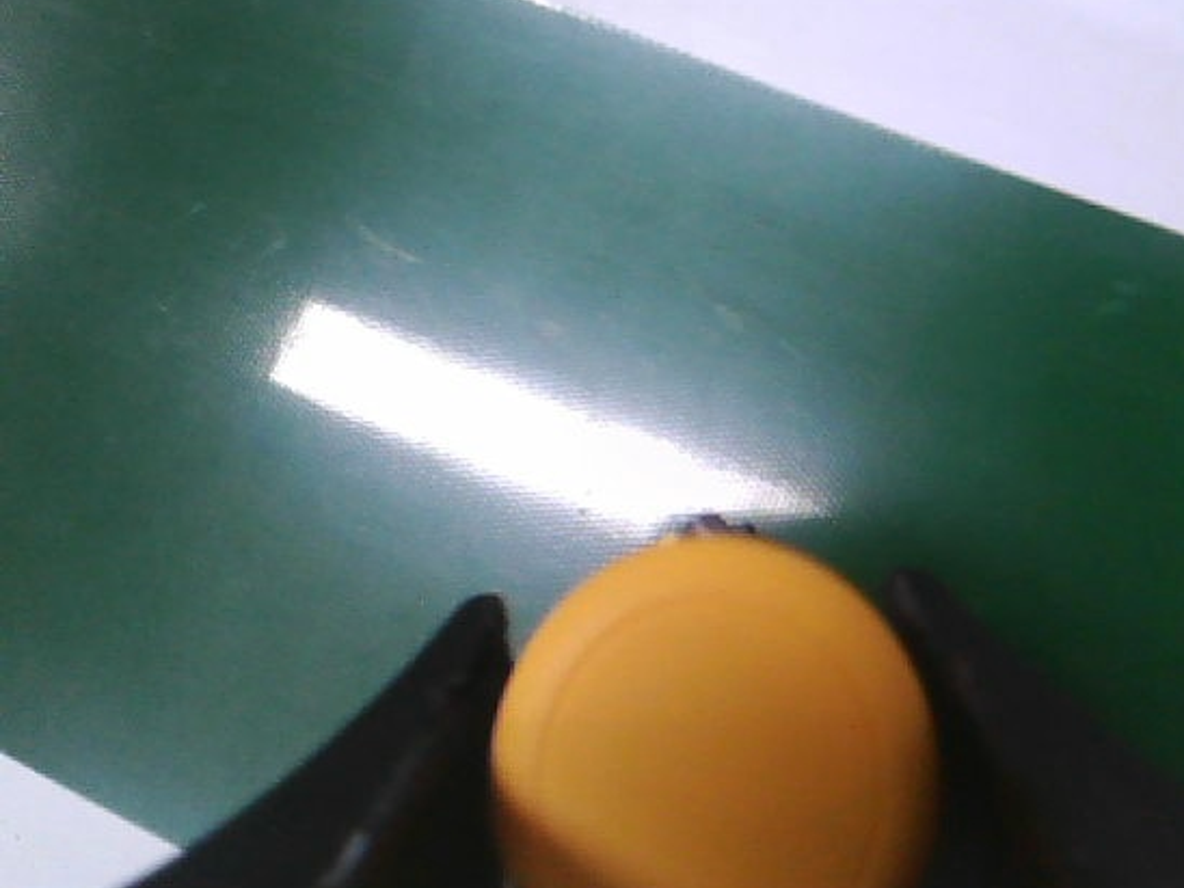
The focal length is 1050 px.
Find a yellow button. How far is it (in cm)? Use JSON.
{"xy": [718, 737], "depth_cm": 9.3}
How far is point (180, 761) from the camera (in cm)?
16.7
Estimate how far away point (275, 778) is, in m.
0.079
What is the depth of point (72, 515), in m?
0.177
